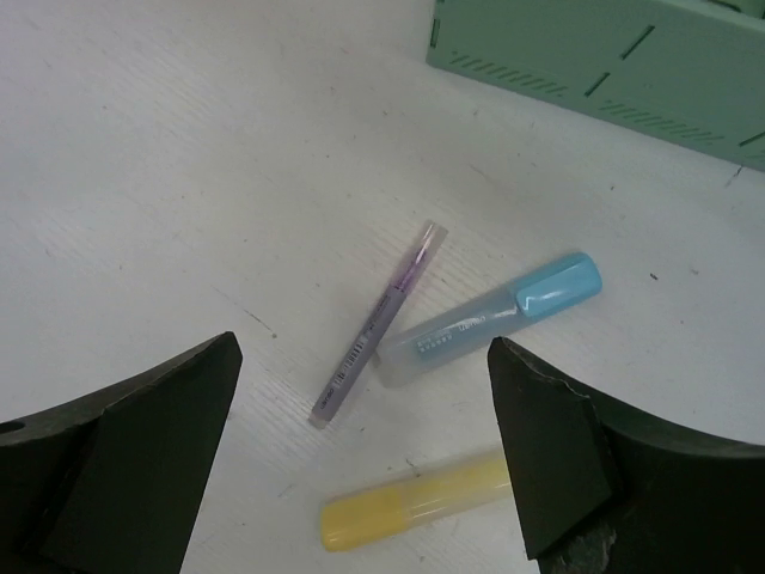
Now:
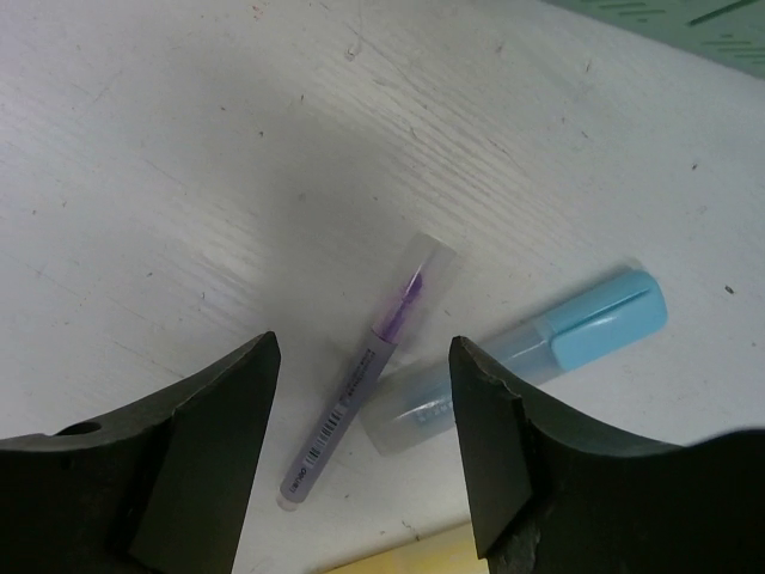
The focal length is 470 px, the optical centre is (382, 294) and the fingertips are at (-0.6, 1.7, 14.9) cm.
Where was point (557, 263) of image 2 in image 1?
[521, 249]
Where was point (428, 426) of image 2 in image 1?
[426, 357]
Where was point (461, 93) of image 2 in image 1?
[452, 138]
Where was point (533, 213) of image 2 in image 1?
[502, 213]
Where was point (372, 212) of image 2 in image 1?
[393, 208]
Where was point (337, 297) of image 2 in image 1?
[369, 263]
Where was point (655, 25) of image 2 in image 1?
[567, 98]
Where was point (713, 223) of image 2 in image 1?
[631, 226]
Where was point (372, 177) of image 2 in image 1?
[394, 186]
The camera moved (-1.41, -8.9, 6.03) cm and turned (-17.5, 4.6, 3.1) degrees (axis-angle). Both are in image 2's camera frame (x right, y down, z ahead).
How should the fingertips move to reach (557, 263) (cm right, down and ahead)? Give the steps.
In image 1: (521, 249)
Lens distortion: small
With the camera's turn undone = (521, 249) rotated by (17.5, -4.6, -3.1) degrees = (483, 90)
Disparity in y = 90 - 263 = -173 px
Pixels from centre = 90 - 294 = -204 px
Depth = (focal length * move down - pixels from centre * move ahead) / disparity = (470 * (-8.9) - (-204) * 6.03) / (-173) = (-4183 - (-1230.12)) / (-173) = -2952.88 / (-173) = 17.1 cm
Right of the camera = (x - centre x) * depth / focal length = (557 - 382) * 17.1 / 470 = 6.4 cm
Down from the camera = (y - centre y) * depth / focal length = (263 - 294) * 17.1 / 470 = -1.1 cm
Offset = (right, down, depth) - fingertips = (6.4, -1.1, 17.1) - (-0.6, 1.7, 14.9) = (7.0, -2.8, 2.2) cm
Would the fingertips close on that exact spot? no
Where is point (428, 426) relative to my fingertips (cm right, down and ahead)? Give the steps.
In image 1: (426, 357)
Lens distortion: small
With the camera's turn undone = (426, 357) rotated by (17.5, -4.6, -3.1) degrees = (387, 211)
Disparity in y = 211 - 426 = -215 px
Pixels from centre = 211 - 294 = -83 px
Depth = (focal length * move down - pixels from centre * move ahead) / disparity = (470 * (-8.9) - (-83) * 6.03) / (-215) = (-4183 - (-500.49)) / (-215) = -3682.51 / (-215) = 17.1 cm
Right of the camera = (x - centre x) * depth / focal length = (428 - 382) * 17.1 / 470 = 1.7 cm
Down from the camera = (y - centre y) * depth / focal length = (426 - 294) * 17.1 / 470 = 4.8 cm
Offset = (right, down, depth) - fingertips = (1.7, 4.8, 17.1) - (-0.6, 1.7, 14.9) = (2.3, 3.1, 2.2) cm
Would the fingertips close on that exact spot? no
